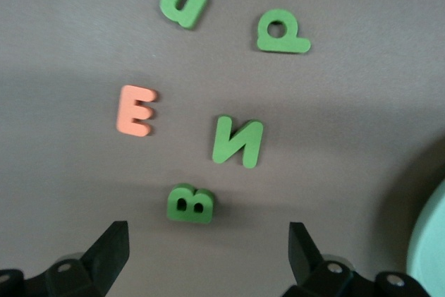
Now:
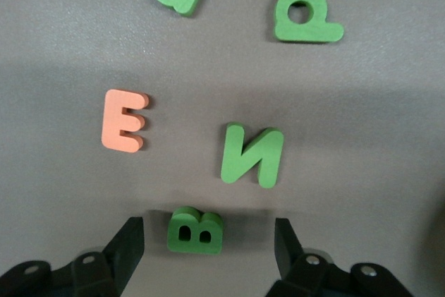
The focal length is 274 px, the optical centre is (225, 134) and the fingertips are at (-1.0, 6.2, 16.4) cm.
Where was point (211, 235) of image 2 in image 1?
[203, 206]
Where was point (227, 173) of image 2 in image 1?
[217, 155]
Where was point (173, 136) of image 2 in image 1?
[174, 124]
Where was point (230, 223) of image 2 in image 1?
[219, 198]
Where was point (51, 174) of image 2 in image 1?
[73, 154]
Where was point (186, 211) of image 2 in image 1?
[183, 186]
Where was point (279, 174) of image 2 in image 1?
[259, 157]
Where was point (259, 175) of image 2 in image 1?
[243, 157]
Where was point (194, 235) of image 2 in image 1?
[189, 206]
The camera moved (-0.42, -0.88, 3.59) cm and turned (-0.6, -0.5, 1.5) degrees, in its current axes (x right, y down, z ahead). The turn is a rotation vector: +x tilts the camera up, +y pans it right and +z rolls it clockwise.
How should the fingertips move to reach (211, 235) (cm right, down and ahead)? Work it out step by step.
Match in image 1: (203, 206)
Lens distortion: small
Corrected for the turn = (203, 206) rotated by (0.6, 0.5, -1.5) degrees = (207, 203)
Disparity in y = 203 - 235 = -32 px
Pixels from centre = 203 - 134 = 69 px
Depth = (focal length * move down - pixels from centre * move ahead) / disparity = (274 * (-0.88) - 69 * 3.59) / (-32) = (-241.12 - 247.71) / (-32) = -488.83 / (-32) = 15.3 cm
Right of the camera = (x - centre x) * depth / focal length = (211 - 225) * 15.3 / 274 = -0.8 cm
Down from the camera = (y - centre y) * depth / focal length = (235 - 134) * 15.3 / 274 = 5.6 cm
From the fingertips = (right, down, depth) - fingertips = (-0.8, 5.6, 15.3) - (-1.0, 6.2, 16.4) = (0.2, -0.6, -1.1) cm
If I closed now, would that point be between the fingertips? yes
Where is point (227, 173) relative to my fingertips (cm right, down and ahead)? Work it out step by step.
Match in image 1: (217, 155)
Lens distortion: small
Corrected for the turn = (217, 155) rotated by (0.6, 0.5, -1.5) degrees = (220, 152)
Disparity in y = 152 - 173 = -21 px
Pixels from centre = 152 - 134 = 18 px
Depth = (focal length * move down - pixels from centre * move ahead) / disparity = (274 * (-0.88) - 18 * 3.59) / (-21) = (-241.12 - 64.62) / (-21) = -305.74 / (-21) = 14.6 cm
Right of the camera = (x - centre x) * depth / focal length = (227 - 225) * 14.6 / 274 = 0.1 cm
Down from the camera = (y - centre y) * depth / focal length = (173 - 134) * 14.6 / 274 = 2.1 cm
From the fingertips = (right, down, depth) - fingertips = (0.1, 2.1, 14.6) - (-1.0, 6.2, 16.4) = (1.1, -4.1, -1.8) cm
If I closed now, would that point be between the fingertips? no
